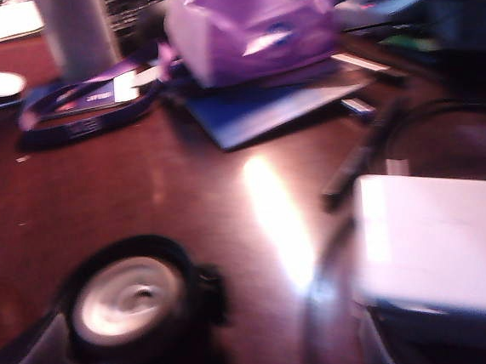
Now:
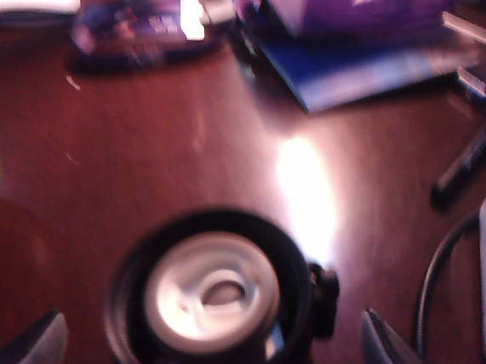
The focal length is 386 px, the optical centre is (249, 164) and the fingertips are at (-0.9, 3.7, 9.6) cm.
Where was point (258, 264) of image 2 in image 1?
[162, 274]
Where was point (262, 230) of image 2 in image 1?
[166, 249]
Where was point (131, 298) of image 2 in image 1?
[64, 320]
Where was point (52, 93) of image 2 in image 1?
[5, 170]
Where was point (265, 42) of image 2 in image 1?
[186, 96]
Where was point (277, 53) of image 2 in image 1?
[195, 104]
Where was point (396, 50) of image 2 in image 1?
[293, 87]
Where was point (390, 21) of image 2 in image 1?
[283, 63]
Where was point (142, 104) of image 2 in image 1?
[83, 166]
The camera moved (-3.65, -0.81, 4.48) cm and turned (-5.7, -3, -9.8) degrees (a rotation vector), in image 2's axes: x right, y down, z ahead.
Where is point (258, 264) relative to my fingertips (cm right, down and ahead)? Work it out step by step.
Match in image 1: (162, 274)
Lens distortion: small
With the camera's turn undone = (162, 274) rotated by (5.7, 3, 9.8) degrees = (171, 219)
Disparity in x = 171 - 258 = -87 px
Pixels from centre = 171 - 249 = -78 px
Depth = (focal length * move right - pixels from centre * move ahead) / disparity = (386 * (-3.65) - (-78) * 4.48) / (-87) = (-1408.9 - (-349.44)) / (-87) = -1059.46 / (-87) = 12.2 cm
Right of the camera = (x - centre x) * depth / focal length = (258 - 249) * 12.2 / 386 = 0.3 cm
Down from the camera = (y - centre y) * depth / focal length = (264 - 164) * 12.2 / 386 = 3.2 cm
From the fingertips = (right, down, depth) - fingertips = (0.3, 3.2, 12.2) - (-0.9, 3.7, 9.6) = (1.2, -0.5, 2.6) cm
Would the fingertips close on that exact spot? no
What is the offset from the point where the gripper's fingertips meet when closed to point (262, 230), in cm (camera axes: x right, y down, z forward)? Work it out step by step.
Match in image 1: (166, 249)
Lens distortion: small
With the camera's turn undone = (166, 249) rotated by (5.7, 3, 9.8) degrees = (178, 196)
Disparity in x = 178 - 262 = -84 px
Pixels from centre = 178 - 249 = -71 px
Depth = (focal length * move right - pixels from centre * move ahead) / disparity = (386 * (-3.65) - (-71) * 4.48) / (-84) = (-1408.9 - (-318.08)) / (-84) = -1090.82 / (-84) = 13.0 cm
Right of the camera = (x - centre x) * depth / focal length = (262 - 249) * 13.0 / 386 = 0.4 cm
Down from the camera = (y - centre y) * depth / focal length = (230 - 164) * 13.0 / 386 = 2.2 cm
From the fingertips = (right, down, depth) - fingertips = (0.4, 2.2, 13.0) - (-0.9, 3.7, 9.6) = (1.3, -1.5, 3.4) cm
Would the fingertips close on that exact spot? no
